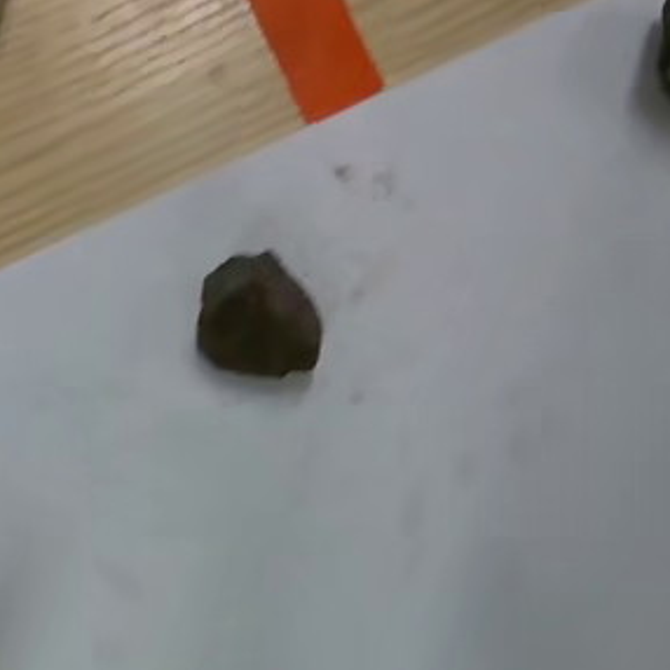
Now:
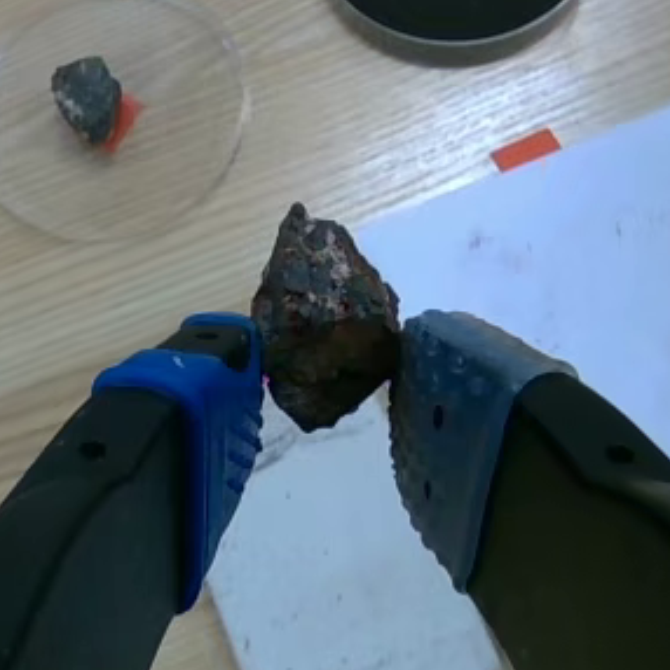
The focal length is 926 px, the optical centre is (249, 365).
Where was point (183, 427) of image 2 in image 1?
on the gripper
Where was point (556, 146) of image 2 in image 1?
out of view
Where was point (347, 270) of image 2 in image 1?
moved
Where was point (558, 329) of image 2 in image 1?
out of view
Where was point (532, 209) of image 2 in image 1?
out of view
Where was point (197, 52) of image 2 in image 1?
out of view
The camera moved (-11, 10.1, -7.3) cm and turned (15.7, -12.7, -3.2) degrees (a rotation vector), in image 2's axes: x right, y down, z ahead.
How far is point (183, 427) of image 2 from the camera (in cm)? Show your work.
Match in image 1: it moves with the camera, so can't triangulate
Depth by eye ≈ 11.2 cm
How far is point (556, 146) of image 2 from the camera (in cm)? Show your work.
Match in image 1: out of view, so can't triangulate
Depth by eye ≈ 27.6 cm
